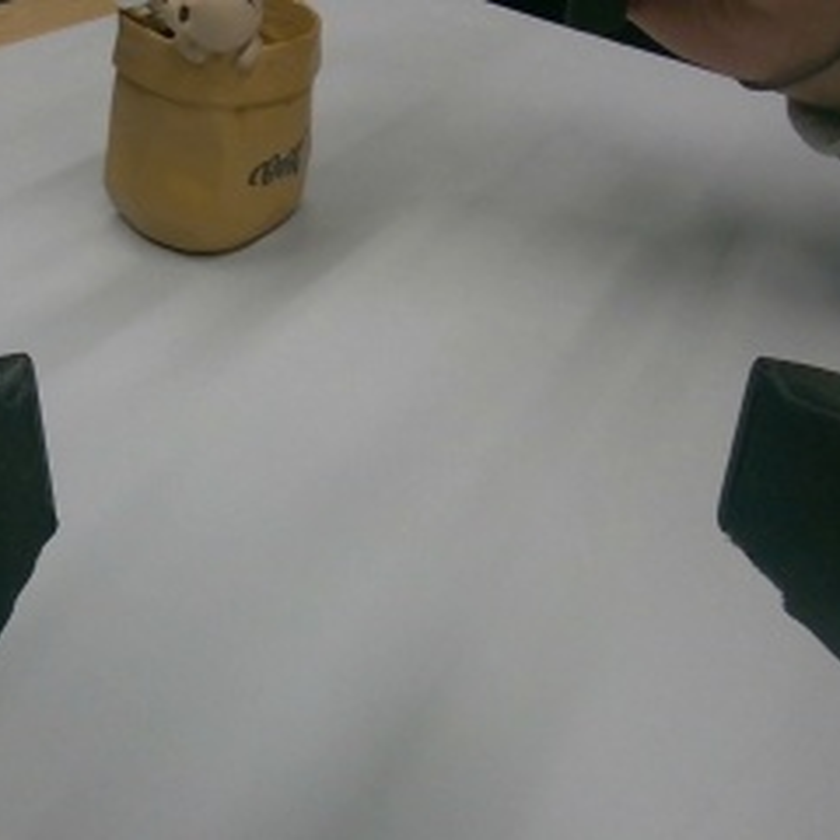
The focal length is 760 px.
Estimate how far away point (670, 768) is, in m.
0.181
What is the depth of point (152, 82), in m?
0.261
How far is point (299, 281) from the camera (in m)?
0.302
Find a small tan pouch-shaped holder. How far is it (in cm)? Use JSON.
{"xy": [211, 120], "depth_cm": 26.5}
